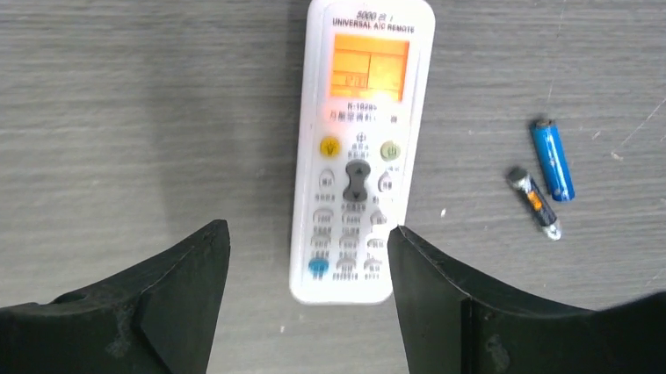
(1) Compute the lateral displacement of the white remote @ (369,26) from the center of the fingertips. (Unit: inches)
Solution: 0.9 inches to the right
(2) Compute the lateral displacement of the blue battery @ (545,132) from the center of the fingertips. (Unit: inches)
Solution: 4.4 inches to the right
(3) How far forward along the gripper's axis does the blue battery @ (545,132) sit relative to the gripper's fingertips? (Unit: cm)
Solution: 5.4 centimeters
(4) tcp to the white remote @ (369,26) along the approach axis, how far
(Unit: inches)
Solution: 2.2 inches
